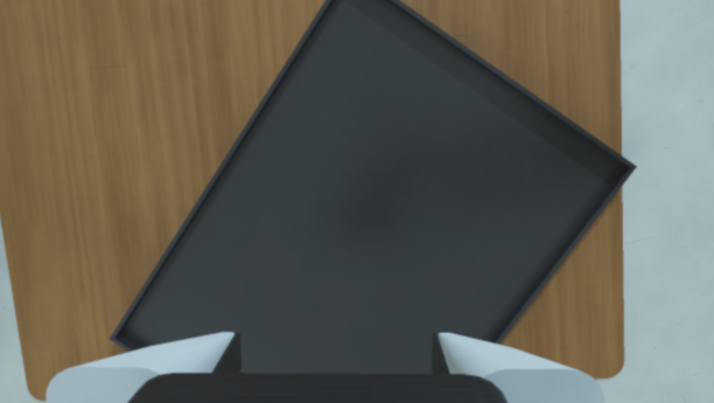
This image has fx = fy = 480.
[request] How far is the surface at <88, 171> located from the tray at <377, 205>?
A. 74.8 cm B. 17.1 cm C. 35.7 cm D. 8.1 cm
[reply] B
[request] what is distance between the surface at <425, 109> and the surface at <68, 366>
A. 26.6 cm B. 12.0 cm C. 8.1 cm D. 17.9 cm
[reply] A
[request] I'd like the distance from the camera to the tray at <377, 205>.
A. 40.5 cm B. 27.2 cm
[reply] B
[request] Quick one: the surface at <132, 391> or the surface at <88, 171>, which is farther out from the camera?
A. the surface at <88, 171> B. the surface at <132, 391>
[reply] A
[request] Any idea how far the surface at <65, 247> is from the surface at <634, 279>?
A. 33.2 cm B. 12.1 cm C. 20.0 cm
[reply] A
